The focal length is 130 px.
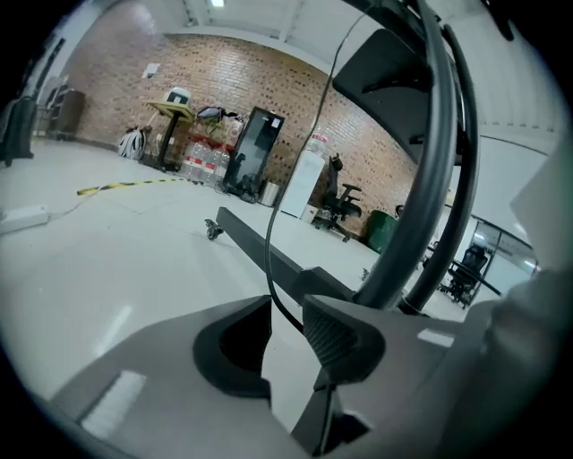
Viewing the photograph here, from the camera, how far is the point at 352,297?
0.168m

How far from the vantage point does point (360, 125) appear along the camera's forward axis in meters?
1.816

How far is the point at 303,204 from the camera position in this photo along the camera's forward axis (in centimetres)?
171.4

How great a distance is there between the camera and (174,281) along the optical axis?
20.9 cm

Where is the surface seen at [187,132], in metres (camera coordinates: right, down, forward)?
(-1.352, -1.348, 1.389)

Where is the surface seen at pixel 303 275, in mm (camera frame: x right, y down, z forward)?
(29, 76, 213)

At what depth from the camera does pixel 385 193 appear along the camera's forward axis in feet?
7.732

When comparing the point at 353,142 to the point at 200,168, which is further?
the point at 353,142

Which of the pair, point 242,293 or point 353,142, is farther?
point 353,142

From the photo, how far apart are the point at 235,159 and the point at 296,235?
109.9 centimetres

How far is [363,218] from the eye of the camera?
7.996 feet

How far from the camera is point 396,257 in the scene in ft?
0.438

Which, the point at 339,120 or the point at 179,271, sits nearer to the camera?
the point at 179,271

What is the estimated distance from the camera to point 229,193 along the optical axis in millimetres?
1449

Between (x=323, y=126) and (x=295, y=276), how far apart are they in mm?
2322

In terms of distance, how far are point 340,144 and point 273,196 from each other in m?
1.431

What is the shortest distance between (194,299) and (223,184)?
141.6 cm
